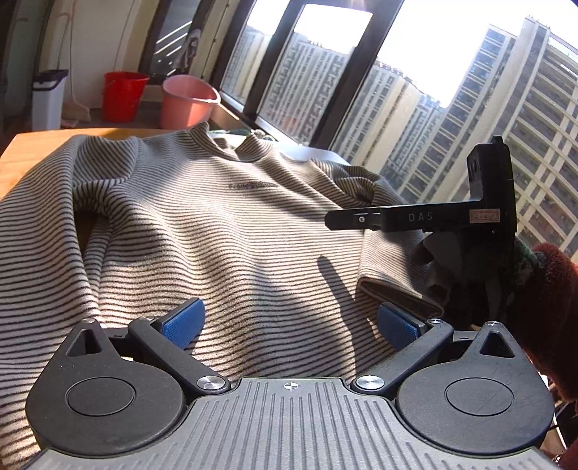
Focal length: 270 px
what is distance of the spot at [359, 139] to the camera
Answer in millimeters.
1165 millimeters
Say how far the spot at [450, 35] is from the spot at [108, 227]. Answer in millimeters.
1280 millimeters
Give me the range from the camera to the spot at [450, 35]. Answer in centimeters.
72.3 centimeters
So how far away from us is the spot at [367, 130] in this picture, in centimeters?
112.4 centimeters
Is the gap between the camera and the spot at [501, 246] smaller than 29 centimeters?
yes
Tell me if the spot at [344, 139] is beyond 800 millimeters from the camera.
yes
